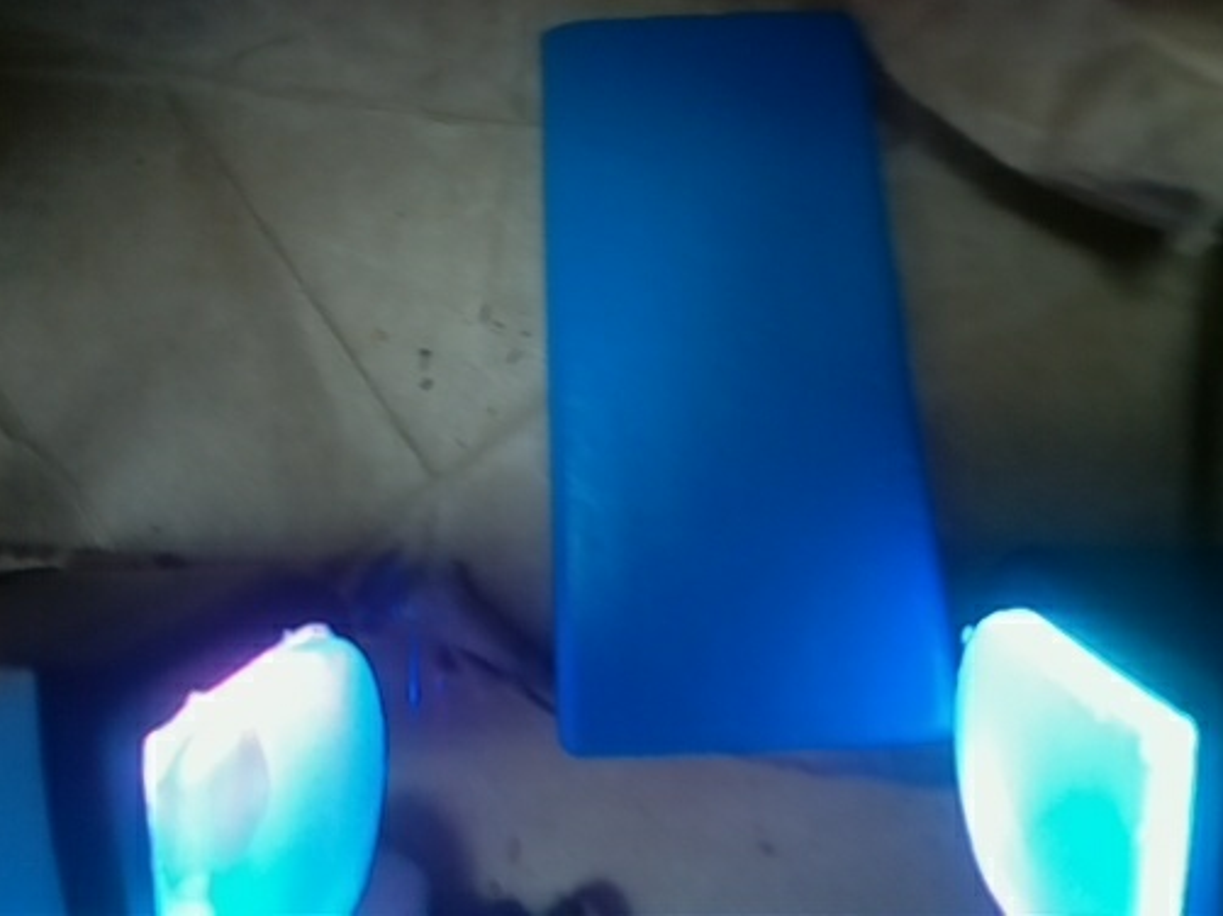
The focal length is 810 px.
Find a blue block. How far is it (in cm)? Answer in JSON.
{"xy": [732, 381], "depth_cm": 6.4}
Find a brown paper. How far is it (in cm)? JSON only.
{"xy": [193, 305], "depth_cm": 7.9}
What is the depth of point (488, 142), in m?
0.084
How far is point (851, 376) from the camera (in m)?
0.064
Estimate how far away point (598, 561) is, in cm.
6.1
